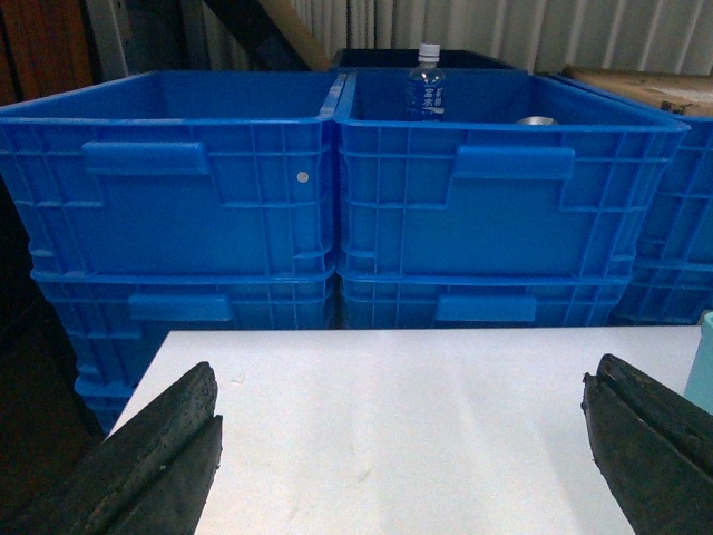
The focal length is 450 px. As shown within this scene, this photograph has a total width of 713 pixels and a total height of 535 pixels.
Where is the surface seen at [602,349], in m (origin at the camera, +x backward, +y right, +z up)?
(-0.453, 0.238, -0.072)

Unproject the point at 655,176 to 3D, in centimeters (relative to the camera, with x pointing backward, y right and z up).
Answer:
(-41.8, 27.1, 9.6)

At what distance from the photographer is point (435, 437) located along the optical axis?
360 millimetres

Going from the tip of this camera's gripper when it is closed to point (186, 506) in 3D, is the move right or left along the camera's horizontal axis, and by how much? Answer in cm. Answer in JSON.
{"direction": "left", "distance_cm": 4.4}

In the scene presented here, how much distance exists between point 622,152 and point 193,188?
387mm

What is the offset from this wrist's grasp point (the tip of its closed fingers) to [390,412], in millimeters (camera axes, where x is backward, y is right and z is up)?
(-282, 12, -92)

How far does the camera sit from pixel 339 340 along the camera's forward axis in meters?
0.462

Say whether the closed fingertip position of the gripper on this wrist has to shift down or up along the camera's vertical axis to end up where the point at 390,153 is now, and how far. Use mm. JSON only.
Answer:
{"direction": "up", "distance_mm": 134}

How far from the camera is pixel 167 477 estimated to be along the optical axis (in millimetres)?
81

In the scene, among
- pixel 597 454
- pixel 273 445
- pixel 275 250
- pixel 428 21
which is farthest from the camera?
pixel 428 21

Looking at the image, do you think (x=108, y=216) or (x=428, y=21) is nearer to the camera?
(x=108, y=216)

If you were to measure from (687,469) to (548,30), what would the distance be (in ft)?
6.789

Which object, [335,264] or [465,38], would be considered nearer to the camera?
[335,264]

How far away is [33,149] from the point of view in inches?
15.38

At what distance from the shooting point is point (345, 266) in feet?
1.549

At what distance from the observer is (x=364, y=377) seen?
0.418m

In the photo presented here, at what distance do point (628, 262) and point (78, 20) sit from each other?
0.893m

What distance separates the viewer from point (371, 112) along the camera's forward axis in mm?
772

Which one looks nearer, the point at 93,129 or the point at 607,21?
the point at 93,129

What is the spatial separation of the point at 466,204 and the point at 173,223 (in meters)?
0.278

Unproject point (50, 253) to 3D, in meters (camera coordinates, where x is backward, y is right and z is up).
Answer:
(-0.441, -0.311, 0.025)

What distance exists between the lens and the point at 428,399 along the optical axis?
395mm

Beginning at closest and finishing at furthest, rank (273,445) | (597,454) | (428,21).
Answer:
(597,454), (273,445), (428,21)

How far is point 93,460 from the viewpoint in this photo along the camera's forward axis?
0.073 m

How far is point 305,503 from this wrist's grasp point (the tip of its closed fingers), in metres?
0.252

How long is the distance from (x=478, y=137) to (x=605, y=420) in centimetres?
33.6
